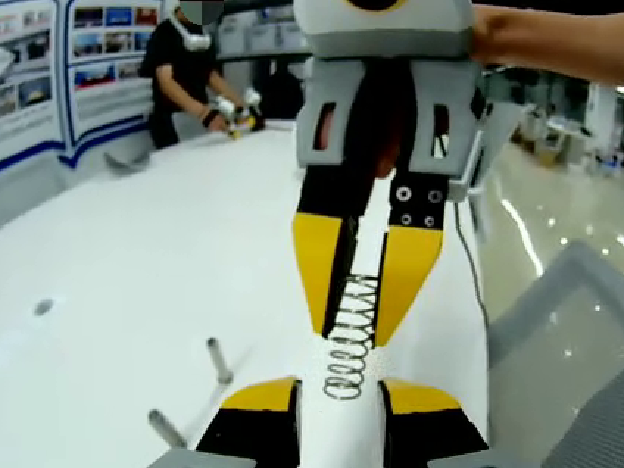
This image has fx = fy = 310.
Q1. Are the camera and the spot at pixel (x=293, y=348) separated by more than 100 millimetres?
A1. Yep.

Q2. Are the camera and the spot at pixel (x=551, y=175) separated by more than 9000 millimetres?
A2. Nope.

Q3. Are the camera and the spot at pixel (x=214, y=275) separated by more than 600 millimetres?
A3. Nope.

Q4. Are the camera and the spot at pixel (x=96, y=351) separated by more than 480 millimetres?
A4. Nope.

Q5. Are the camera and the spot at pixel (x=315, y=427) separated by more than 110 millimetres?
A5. Yep.

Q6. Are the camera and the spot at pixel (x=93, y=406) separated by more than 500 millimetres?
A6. Nope.

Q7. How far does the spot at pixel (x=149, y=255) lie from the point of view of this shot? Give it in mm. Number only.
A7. 478

